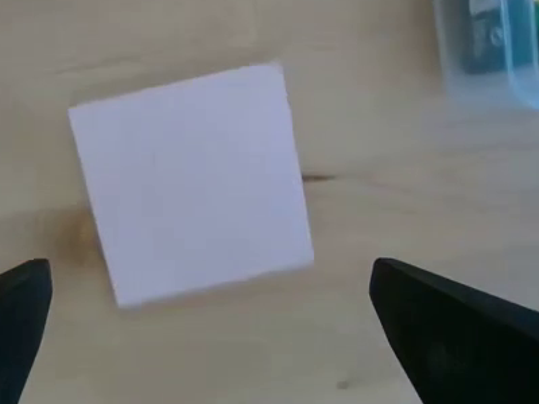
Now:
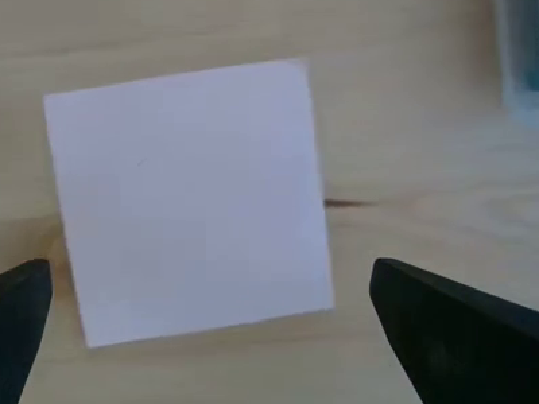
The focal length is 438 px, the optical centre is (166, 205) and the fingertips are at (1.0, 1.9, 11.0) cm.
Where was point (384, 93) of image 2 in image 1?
[346, 84]
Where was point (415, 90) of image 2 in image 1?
[371, 80]
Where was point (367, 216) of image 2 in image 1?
[336, 187]
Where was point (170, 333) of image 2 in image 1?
[183, 290]
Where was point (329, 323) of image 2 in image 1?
[310, 275]
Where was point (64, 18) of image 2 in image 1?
[77, 41]
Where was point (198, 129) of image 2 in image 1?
[196, 127]
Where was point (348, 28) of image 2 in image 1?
[314, 31]
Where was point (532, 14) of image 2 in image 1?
[464, 11]
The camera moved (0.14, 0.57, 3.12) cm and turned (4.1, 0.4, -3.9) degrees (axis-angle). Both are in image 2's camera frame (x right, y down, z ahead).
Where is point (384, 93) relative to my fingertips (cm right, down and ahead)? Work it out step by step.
In image 1: (346, 84)
Lens distortion: small
Without the rotation = (346, 84) rotated by (-4.1, -0.4, 3.9) degrees = (346, 129)
Shift in x = 346 - 384 = -38 px
Pixels from centre = 346 - 166 = 180 px
Depth = (focal length * move right - pixels from centre * move ahead) / shift = (438 * 0.14 - 180 * 3.12) / (-38) = (61.32 - 561.6) / (-38) = -500.28 / (-38) = 13.2 cm
Right of the camera = (x - centre x) * depth / focal length = (384 - 166) * 13.2 / 438 = 6.6 cm
Down from the camera = (y - centre y) * depth / focal length = (93 - 205) * 13.2 / 438 = -3.4 cm
Offset = (right, down, depth) - fingertips = (6.6, -3.4, 13.2) - (1.0, 1.9, 11.0) = (5.6, -5.3, 2.2) cm
If I closed now, would that point be between the fingertips? no
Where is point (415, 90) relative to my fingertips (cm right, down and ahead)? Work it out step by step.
In image 1: (371, 80)
Lens distortion: small
Without the rotation = (371, 80) rotated by (-4.1, -0.4, 3.9) degrees = (371, 127)
Shift in x = 371 - 415 = -44 px
Pixels from centre = 371 - 166 = 205 px
Depth = (focal length * move right - pixels from centre * move ahead) / shift = (438 * 0.14 - 205 * 3.12) / (-44) = (61.32 - 639.6) / (-44) = -578.28 / (-44) = 13.1 cm
Right of the camera = (x - centre x) * depth / focal length = (415 - 166) * 13.1 / 438 = 7.4 cm
Down from the camera = (y - centre y) * depth / focal length = (90 - 205) * 13.1 / 438 = -3.4 cm
Offset = (right, down, depth) - fingertips = (7.4, -3.4, 13.1) - (1.0, 1.9, 11.0) = (6.4, -5.3, 2.1) cm
If I closed now, would that point be between the fingertips? no
